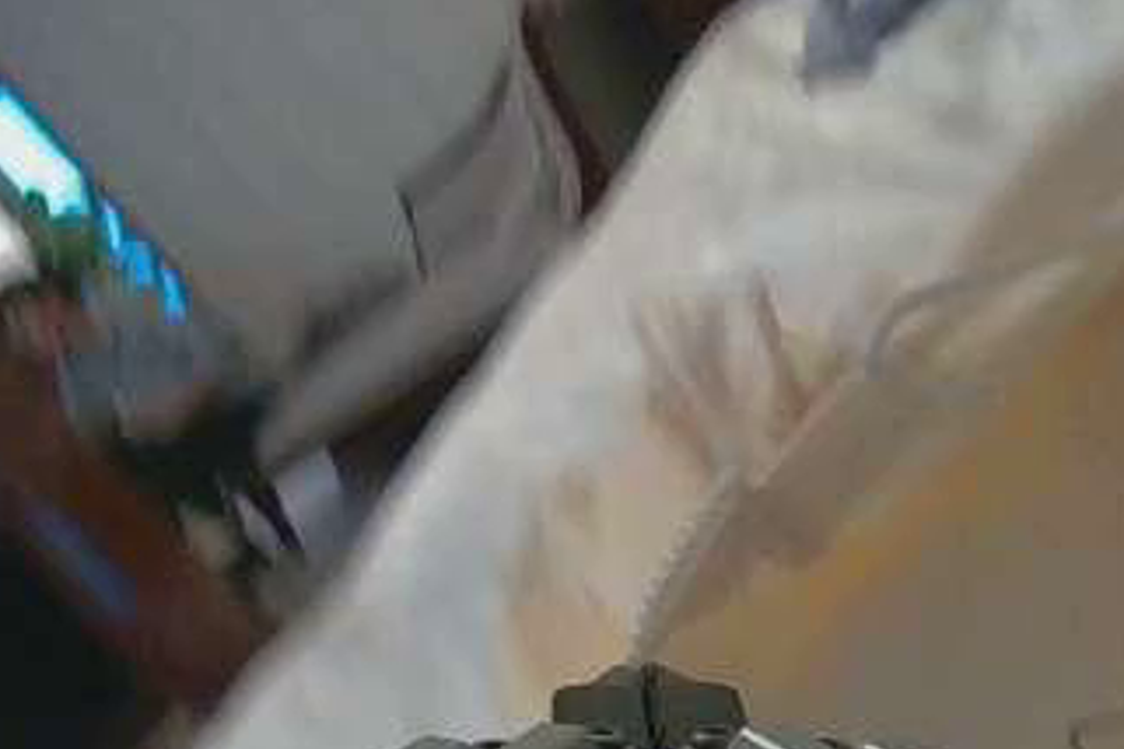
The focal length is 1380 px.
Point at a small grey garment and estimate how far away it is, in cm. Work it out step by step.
Pixel: (145, 365)
Endpoints: (132, 288), (169, 412)
Span in the image = √((169 - 132)² + (412 - 288)²) = 129 px
Real span ≈ 37.9 cm
Distance from the camera = focal length · real span / span in the image = 1380 · 37.9 / 129 = 405.4 cm
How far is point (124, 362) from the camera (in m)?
3.972
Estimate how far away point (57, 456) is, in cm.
99.0
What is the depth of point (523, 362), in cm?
100.7
